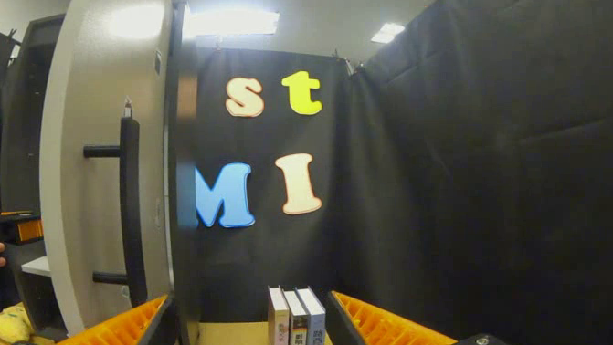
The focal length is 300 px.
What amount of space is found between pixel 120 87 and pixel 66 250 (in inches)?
6.65

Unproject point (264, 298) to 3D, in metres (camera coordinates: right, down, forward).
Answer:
(-0.148, 0.576, 1.064)

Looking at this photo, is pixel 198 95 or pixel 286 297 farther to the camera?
pixel 198 95

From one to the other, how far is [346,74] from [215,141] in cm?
82.2

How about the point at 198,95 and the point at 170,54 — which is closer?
the point at 170,54

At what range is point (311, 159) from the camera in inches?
50.42

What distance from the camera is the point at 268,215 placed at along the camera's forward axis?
3.816ft

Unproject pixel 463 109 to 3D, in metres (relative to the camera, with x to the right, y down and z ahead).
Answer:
(0.457, -0.193, 0.731)

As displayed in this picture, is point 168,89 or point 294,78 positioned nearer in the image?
point 168,89

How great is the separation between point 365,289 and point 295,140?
2.543 ft

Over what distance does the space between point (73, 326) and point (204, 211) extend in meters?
1.046

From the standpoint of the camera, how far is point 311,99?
1387 millimetres

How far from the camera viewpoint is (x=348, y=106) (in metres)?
1.396

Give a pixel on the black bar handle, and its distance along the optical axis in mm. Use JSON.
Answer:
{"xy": [130, 207], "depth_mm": 145}

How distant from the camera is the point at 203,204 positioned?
43.72 inches

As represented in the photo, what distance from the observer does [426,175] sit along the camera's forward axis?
2.955ft

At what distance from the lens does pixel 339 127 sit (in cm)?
137.2

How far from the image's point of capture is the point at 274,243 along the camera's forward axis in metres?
1.136
